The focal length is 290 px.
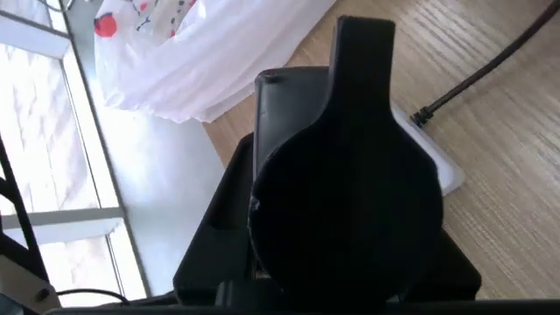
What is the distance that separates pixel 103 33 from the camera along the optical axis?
0.985 feet

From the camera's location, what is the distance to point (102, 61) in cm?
29.7

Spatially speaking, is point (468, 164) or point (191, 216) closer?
point (468, 164)

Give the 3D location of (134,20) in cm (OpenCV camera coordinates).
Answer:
(-15.6, -14.5, 30.6)

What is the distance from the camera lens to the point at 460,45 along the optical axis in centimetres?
19.4

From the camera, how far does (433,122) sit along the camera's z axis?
199 mm

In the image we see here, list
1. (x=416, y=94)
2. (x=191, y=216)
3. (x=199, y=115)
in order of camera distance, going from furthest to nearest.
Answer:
(x=191, y=216) → (x=199, y=115) → (x=416, y=94)

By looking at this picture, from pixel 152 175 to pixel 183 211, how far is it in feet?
1.083

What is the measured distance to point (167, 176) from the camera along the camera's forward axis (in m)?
1.562

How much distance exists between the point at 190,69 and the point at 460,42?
0.201 m

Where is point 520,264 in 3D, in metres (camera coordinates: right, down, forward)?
(0.139, 0.064, 0.164)

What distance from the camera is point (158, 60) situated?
0.235 m

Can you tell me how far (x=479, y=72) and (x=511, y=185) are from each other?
74mm

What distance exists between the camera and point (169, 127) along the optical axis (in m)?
1.601

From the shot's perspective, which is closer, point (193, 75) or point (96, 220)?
point (193, 75)

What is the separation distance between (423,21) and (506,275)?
17.7cm

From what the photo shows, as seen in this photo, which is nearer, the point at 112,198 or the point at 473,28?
the point at 473,28

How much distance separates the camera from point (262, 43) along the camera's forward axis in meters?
0.230

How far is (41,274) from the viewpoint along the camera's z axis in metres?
0.343

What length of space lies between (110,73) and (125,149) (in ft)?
5.677

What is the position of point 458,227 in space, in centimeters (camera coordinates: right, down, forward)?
(11.5, 4.7, 18.3)

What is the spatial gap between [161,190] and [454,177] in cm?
160.5

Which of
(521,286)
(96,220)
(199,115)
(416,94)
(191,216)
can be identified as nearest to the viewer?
(521,286)
